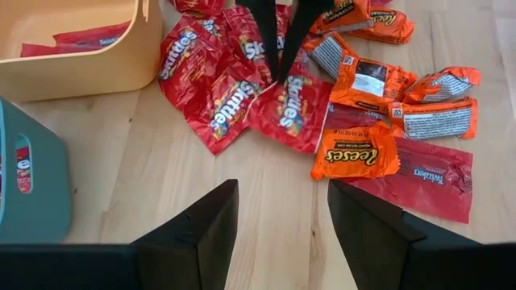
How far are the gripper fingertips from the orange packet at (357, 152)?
14 centimetres
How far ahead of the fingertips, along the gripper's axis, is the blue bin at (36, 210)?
7 centimetres
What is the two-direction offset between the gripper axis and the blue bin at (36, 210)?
left: 18 centimetres / down: 5 centimetres
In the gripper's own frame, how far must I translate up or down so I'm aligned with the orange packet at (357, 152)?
down: 3 centimetres
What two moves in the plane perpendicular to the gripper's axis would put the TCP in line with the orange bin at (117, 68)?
left: 14 centimetres / up: 4 centimetres
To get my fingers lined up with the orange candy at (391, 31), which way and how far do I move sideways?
right: 13 centimetres
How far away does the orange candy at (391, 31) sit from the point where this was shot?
27 centimetres
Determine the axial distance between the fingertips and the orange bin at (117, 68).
14 centimetres
